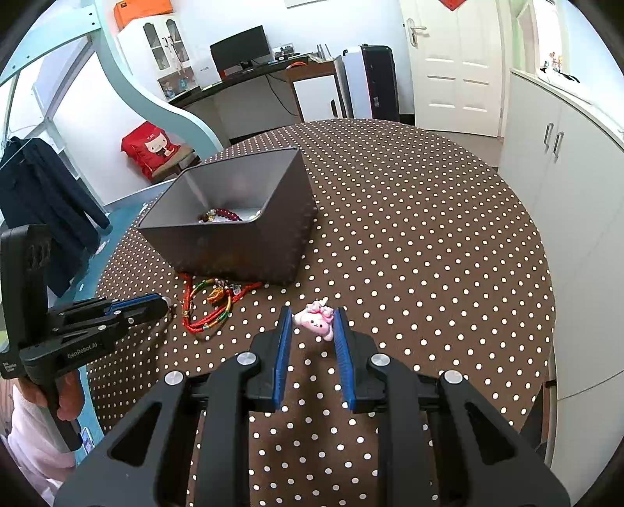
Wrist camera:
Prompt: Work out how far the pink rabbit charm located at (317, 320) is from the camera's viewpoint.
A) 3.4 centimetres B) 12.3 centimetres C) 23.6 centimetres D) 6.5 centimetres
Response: B

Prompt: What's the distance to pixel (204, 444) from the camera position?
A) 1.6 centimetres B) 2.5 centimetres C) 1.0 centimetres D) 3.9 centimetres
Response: D

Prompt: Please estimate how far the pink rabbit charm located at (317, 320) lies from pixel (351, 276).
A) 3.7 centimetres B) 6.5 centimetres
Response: B

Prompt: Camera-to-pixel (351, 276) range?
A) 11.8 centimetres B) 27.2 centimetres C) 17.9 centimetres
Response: C

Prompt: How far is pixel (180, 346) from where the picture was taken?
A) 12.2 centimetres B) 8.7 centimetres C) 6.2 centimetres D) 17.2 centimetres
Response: D

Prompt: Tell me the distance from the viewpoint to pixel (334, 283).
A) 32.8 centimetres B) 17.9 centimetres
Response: B

